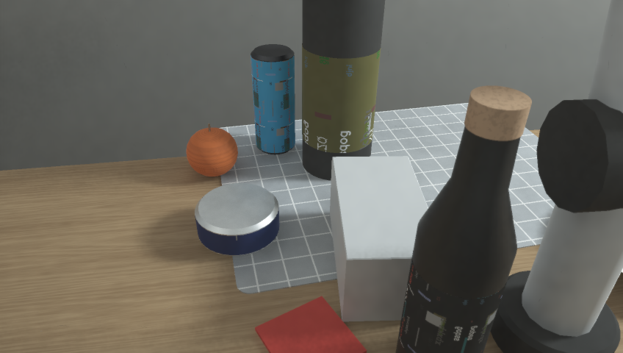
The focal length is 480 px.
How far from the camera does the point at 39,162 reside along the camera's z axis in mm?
991

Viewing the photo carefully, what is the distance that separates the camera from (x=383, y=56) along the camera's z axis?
98.7 centimetres

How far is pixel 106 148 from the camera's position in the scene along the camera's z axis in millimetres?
999

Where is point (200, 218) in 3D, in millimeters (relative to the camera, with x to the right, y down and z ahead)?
(-108, 41, 471)

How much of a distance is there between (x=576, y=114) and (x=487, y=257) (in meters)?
0.104

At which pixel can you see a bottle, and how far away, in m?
(467,234), 0.269 m

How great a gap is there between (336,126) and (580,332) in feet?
1.009

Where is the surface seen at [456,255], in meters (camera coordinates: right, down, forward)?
(0.083, 0.045, 0.274)

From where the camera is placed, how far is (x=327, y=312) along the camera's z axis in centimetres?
41.5

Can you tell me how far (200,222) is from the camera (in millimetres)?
469

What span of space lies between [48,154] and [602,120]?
100.2 cm

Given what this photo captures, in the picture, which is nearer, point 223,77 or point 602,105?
point 602,105

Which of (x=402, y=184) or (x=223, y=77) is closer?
(x=402, y=184)

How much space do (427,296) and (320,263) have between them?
0.595 ft

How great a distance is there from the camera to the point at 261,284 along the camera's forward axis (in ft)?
1.459

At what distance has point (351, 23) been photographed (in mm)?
481

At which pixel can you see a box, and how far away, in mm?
(374, 233), 395 mm

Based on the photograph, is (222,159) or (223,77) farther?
(223,77)

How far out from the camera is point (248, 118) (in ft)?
3.330

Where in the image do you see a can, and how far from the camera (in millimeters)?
(273,98), 587 millimeters
